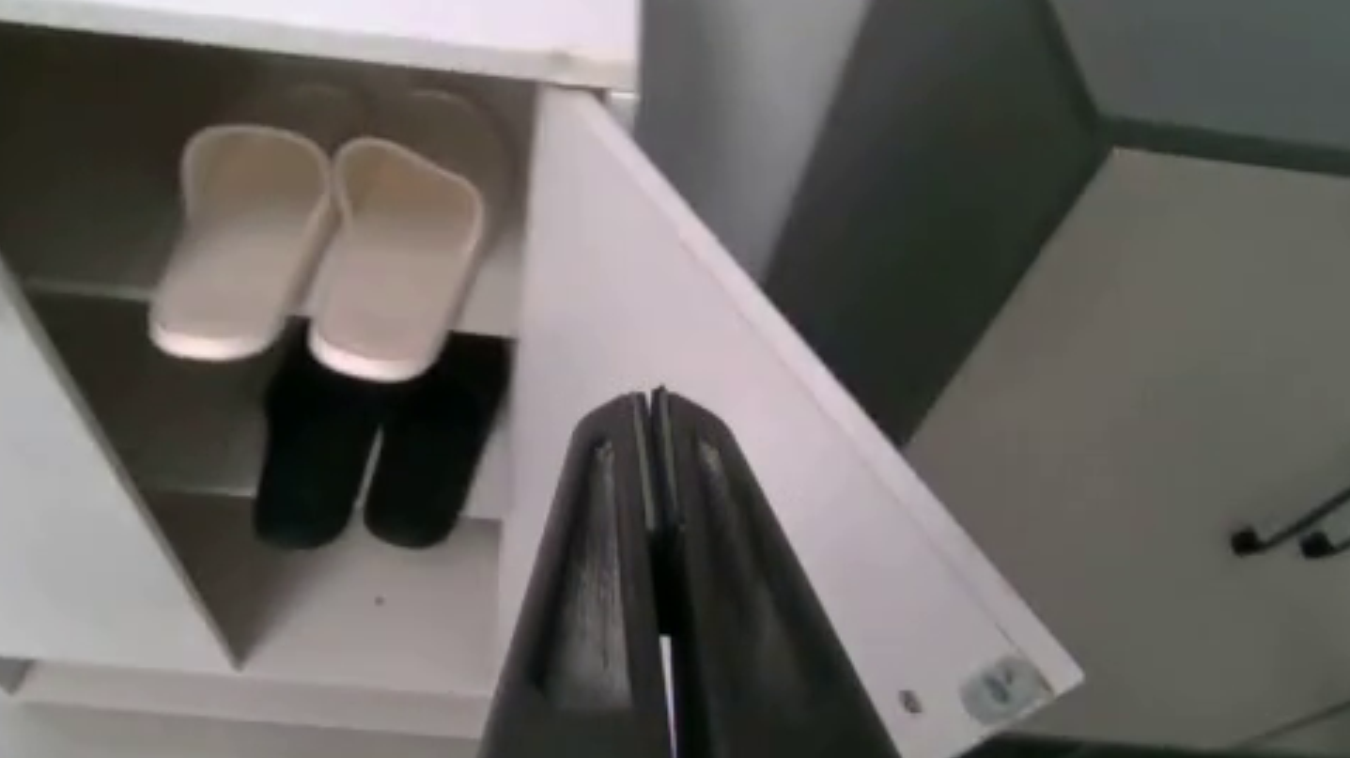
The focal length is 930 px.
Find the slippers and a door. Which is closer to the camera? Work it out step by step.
Slippers: at (395, 266), depth ~ 57.9 cm
Door: at (900, 533), depth ~ 26.3 cm
Depths: 26.3 < 57.9
Closer: door
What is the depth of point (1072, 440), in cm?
54.4
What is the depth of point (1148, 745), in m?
0.977
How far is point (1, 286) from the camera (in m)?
0.466
